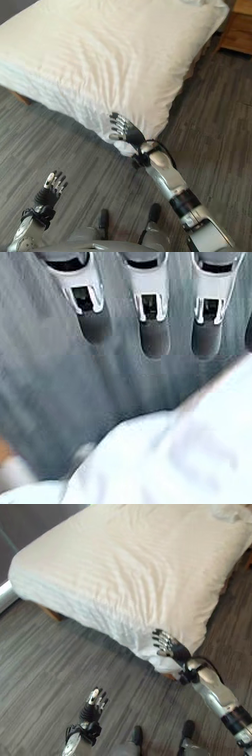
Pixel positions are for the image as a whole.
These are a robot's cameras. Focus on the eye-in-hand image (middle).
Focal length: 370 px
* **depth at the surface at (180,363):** 106 centimetres
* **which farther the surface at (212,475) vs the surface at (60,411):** The surface at (60,411)
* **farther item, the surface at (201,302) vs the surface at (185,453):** The surface at (185,453)
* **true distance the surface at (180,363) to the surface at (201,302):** 91 centimetres
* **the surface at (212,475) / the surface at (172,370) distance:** 60 centimetres
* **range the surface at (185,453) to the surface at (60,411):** 45 centimetres
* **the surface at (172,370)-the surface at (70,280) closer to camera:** The surface at (70,280)
